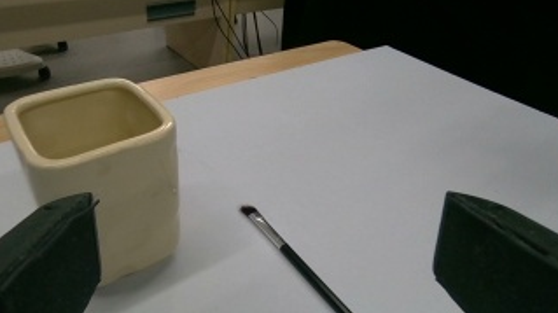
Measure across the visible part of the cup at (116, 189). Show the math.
Real span ≈ 12.4 cm
Endpoints: (75, 85), (147, 264)
Span in the image = √((147 - 75)² + (264 - 85)²) = 193 px
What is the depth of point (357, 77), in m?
0.533
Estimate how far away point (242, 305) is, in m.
0.247
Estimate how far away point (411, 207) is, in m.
0.331
